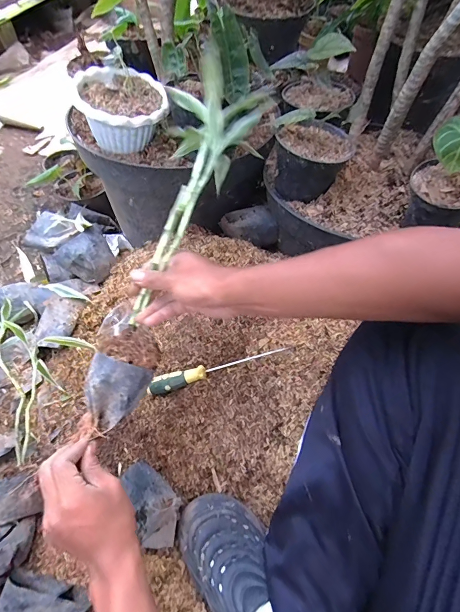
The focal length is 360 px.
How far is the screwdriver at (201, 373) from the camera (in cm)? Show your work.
Edge pixels: (147, 394), (289, 347)
Real size parallel to the image plane ≈ 23.2 cm
Size in the image = √((289 − 147)² + (394 − 347)²) = 150 px
Depth = focal length × real size ÷ size in the image = 360 × 23.2 ÷ 150 = 55.7 cm
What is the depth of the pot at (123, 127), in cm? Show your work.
Edge pixels: (72, 104), (168, 104)
Real size parallel to the image plane ≈ 15.3 cm
Size in the image = 168 − 72 = 96 px
Depth = focal length × real size ÷ size in the image = 360 × 15.3 ÷ 96 = 57.4 cm
